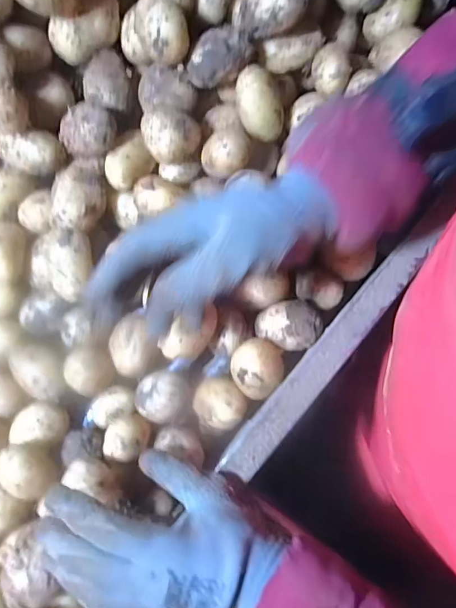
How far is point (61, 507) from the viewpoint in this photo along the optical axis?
0.926 feet

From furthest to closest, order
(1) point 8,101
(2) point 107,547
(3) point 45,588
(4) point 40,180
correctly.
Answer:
(4) point 40,180, (1) point 8,101, (3) point 45,588, (2) point 107,547

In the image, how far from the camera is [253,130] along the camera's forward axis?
0.419 metres

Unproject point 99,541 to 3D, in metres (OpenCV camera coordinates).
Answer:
(-0.082, 0.152, 0.278)

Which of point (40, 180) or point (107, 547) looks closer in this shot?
point (107, 547)

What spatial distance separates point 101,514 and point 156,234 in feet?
0.605

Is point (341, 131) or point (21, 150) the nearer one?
point (341, 131)

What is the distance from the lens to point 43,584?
0.312m

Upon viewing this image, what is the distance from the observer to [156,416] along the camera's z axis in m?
0.375

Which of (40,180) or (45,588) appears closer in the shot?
(45,588)

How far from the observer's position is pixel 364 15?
42.9cm

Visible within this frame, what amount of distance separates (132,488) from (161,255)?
218 mm

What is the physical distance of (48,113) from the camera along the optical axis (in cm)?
42.5

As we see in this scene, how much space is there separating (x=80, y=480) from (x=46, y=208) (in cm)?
24.0

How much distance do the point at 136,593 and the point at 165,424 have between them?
0.420ft

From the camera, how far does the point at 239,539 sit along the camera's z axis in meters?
0.300

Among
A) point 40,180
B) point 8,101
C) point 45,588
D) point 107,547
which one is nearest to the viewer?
point 107,547

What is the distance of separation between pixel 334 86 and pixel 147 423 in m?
0.348

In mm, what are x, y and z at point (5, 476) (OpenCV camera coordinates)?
(-174, 135, 342)

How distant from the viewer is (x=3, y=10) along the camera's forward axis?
366 millimetres

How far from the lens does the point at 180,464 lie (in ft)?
1.083

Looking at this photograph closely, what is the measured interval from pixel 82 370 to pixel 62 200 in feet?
0.482

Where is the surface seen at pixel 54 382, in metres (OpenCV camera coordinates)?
(-0.152, 0.069, 0.384)
